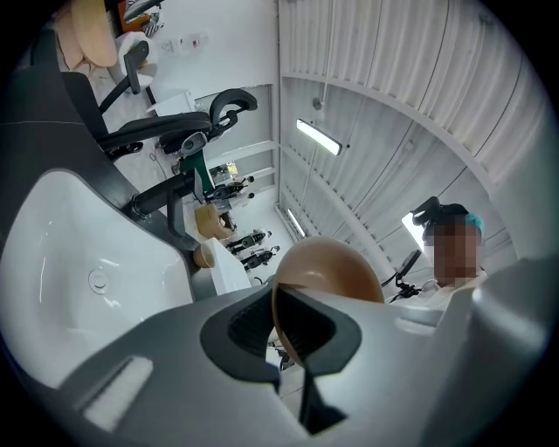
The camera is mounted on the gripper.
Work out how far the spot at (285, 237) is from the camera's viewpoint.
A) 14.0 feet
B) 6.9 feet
A
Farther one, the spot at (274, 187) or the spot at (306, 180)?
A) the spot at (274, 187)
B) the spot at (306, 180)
A
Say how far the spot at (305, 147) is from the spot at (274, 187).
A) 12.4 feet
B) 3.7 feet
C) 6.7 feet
C
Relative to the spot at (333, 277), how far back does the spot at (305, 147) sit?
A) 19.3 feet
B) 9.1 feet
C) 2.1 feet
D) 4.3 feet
B
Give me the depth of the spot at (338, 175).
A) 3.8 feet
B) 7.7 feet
B
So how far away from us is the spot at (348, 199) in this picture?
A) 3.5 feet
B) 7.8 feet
B
